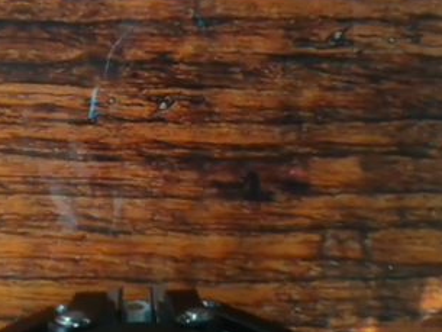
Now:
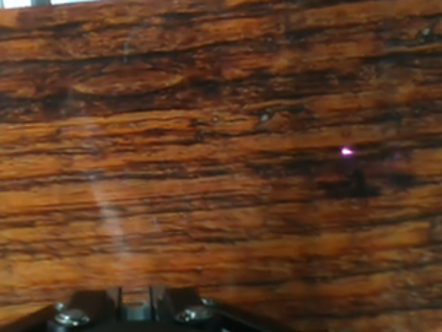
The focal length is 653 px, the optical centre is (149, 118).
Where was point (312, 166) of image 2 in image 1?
[206, 162]
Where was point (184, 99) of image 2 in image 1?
[81, 75]
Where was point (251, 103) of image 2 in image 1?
[150, 88]
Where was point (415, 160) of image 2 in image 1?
[312, 168]
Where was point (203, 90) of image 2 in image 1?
[101, 68]
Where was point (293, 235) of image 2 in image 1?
[180, 234]
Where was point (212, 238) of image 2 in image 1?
[95, 227]
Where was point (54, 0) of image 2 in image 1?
out of view
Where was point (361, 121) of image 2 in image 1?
[262, 121]
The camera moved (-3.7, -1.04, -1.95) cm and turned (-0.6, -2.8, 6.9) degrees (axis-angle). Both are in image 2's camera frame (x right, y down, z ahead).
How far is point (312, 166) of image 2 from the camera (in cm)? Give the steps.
Same point in image 1: (206, 162)
Lens distortion: small
With the camera's turn undone = (206, 162) rotated by (0.6, 2.8, -6.9) degrees = (243, 146)
Parallax in x = 243 - 312 = -69 px
Pixels from centre = 243 - 149 = 94 px
Depth = (focal length * move right - pixels from centre * move ahead) / parallax = (653 * (-3.7) - 94 * (-1.95)) / (-69) = (-2416.1 - (-183.3)) / (-69) = -2232.8 / (-69) = 32.4 cm
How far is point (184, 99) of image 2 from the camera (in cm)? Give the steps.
Same point in image 1: (81, 75)
Lens distortion: small
With the camera's turn undone = (81, 75) rotated by (0.6, 2.8, -6.9) degrees = (108, 75)
Parallax in x = 108 - 184 = -76 px
Pixels from centre = 108 - 149 = -41 px
Depth = (focal length * move right - pixels from centre * move ahead) / parallax = (653 * (-3.7) - (-41) * (-1.95)) / (-76) = (-2416.1 - 79.95) / (-76) = -2496.05 / (-76) = 32.8 cm
